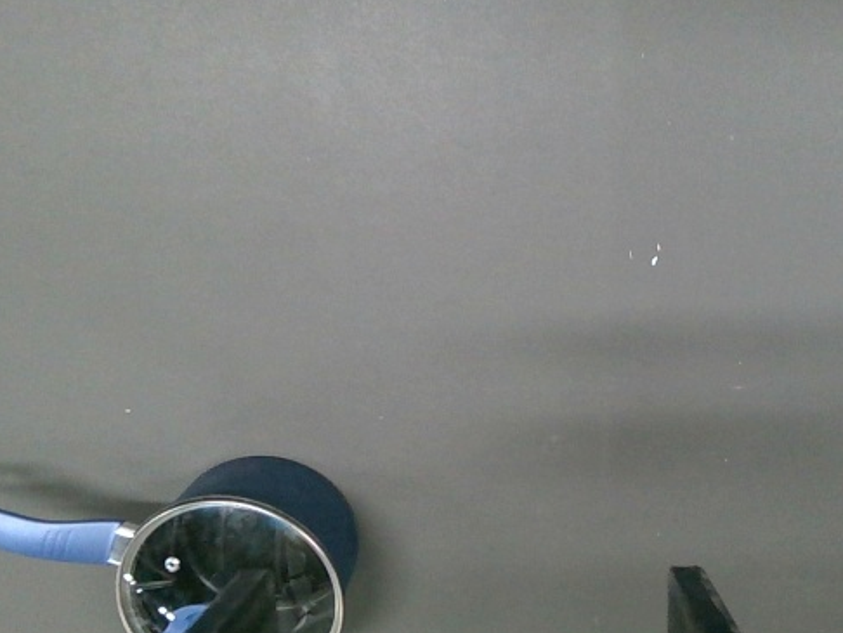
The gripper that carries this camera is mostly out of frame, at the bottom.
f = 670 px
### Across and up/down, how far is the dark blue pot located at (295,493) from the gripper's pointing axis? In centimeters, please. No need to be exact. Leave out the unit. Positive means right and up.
(-17, -8)

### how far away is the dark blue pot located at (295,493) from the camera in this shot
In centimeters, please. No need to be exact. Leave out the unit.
54

